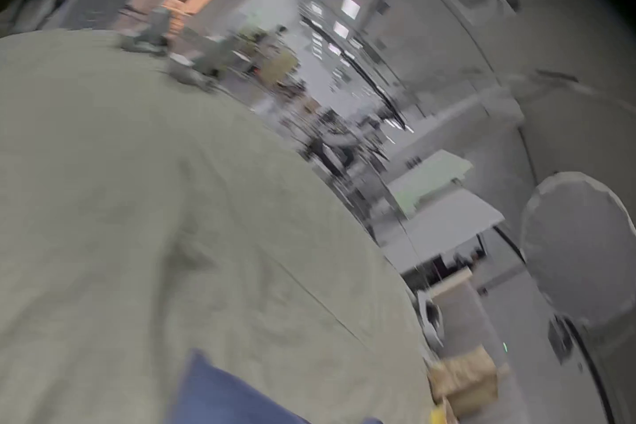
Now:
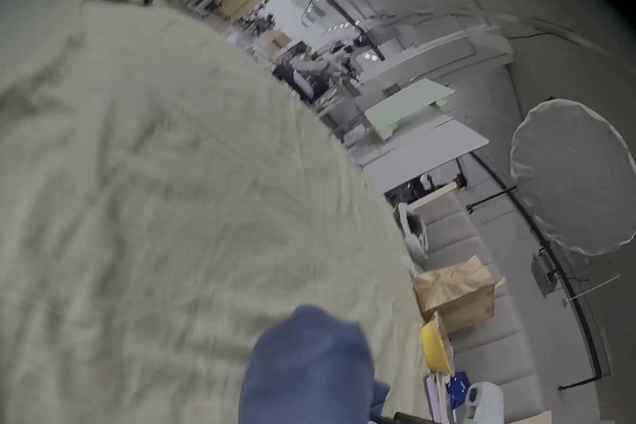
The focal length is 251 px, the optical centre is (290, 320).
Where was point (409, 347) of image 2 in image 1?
out of view
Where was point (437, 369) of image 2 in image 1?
out of view
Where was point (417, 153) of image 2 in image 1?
[438, 229]
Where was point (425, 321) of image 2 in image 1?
[435, 405]
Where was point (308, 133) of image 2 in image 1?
[348, 247]
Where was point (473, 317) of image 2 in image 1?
[479, 400]
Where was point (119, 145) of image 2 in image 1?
[255, 316]
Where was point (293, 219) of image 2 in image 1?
[343, 349]
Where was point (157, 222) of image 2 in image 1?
[283, 372]
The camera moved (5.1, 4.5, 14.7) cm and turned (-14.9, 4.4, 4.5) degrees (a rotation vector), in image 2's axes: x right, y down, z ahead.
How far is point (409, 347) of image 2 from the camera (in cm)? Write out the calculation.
In image 1: out of view, so can't triangulate
Estimated depth ≈ 45.6 cm
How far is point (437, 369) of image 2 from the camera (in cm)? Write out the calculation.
In image 1: out of view, so can't triangulate
Estimated depth ≈ 58.3 cm
